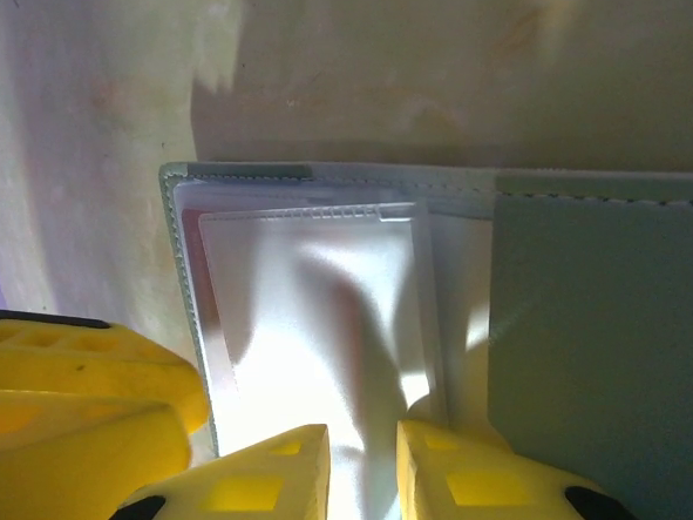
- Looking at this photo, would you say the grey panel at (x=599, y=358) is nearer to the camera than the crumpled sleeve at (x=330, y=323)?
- yes
